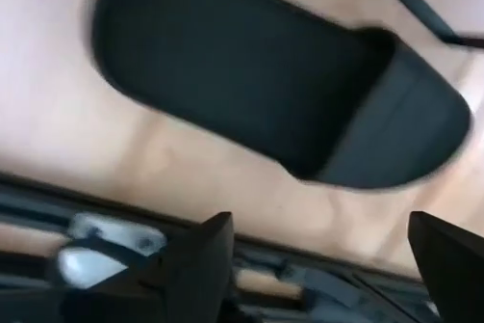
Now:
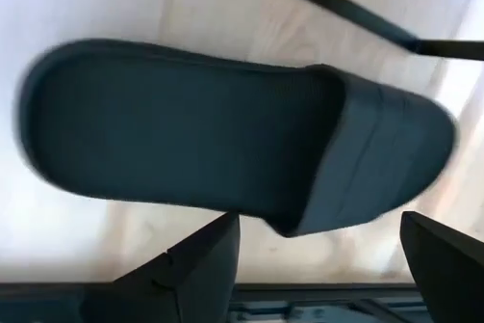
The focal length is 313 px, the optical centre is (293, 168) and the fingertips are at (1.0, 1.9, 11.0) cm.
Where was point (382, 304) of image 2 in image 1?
[369, 282]
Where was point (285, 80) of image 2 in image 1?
[336, 36]
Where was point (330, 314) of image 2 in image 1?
[319, 279]
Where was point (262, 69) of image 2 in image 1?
[320, 20]
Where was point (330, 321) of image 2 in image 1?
[318, 286]
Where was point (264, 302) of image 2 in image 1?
[262, 253]
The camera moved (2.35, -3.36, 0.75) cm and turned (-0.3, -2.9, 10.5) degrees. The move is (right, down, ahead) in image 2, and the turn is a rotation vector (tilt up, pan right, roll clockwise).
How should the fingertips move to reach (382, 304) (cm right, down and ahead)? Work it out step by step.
In image 1: (369, 282)
Lens distortion: small
Without the rotation = (369, 282) rotated by (0.3, 2.9, -10.5) degrees = (406, 264)
Parallax in y = 264 - 304 = -40 px
Pixels from centre = 264 - 168 = 96 px
Depth = (focal length × move down - pixels from centre × move ahead) / parallax = (313 × (-3.36) - 96 × 0.75) / (-40) = (-1051.68 - 72) / (-40) = -1123.68 / (-40) = 28.1 cm
Right of the camera ≈ 8.1 cm
Down from the camera ≈ 12.3 cm
Offset = (right, down, depth) - fingertips = (8.1, 12.3, 28.1) - (1.0, 1.9, 11.0) = (7.1, 10.4, 17.1) cm
Between the fingers? no
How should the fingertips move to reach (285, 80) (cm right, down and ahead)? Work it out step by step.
In image 1: (336, 36)
Lens distortion: small
Without the rotation = (336, 36) rotated by (0.3, 2.9, -10.5) degrees = (327, 26)
Parallax in y = 26 - 80 = -54 px
Pixels from centre = 26 - 168 = -142 px
Depth = (focal length × move down - pixels from centre × move ahead) / parallax = (313 × (-3.36) - (-142) × 0.75) / (-54) = (-1051.68 - (-106.5)) / (-54) = -945.18 / (-54) = 17.5 cm
Right of the camera = (x - centre x) × depth / focal length = (285 - 293) × 17.5 / 313 = -0.4 cm
Down from the camera = (y - centre y) × depth / focal length = (80 - 168) × 17.5 / 313 = -4.9 cm
Offset = (right, down, depth) - fingertips = (-0.4, -4.9, 17.5) - (1.0, 1.9, 11.0) = (-1.4, -6.8, 6.5) cm
Between the fingers? no
